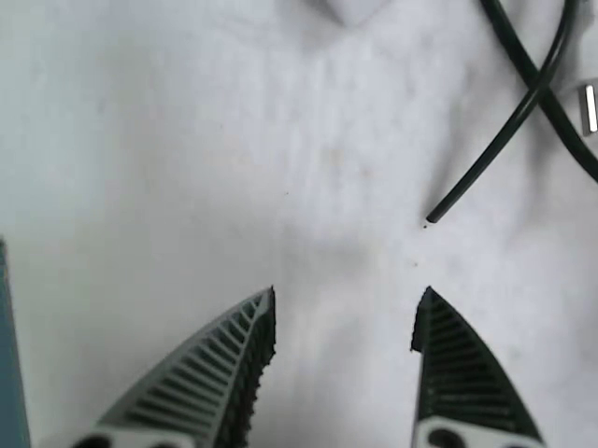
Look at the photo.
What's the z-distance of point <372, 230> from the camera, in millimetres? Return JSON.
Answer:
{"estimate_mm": 151}
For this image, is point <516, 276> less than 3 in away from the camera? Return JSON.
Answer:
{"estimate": false}
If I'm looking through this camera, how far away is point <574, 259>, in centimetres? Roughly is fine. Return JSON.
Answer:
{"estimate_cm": 14}
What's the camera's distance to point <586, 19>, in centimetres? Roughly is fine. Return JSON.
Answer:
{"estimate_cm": 13}
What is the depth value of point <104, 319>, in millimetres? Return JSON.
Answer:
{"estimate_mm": 179}
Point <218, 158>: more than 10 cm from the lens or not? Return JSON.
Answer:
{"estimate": true}
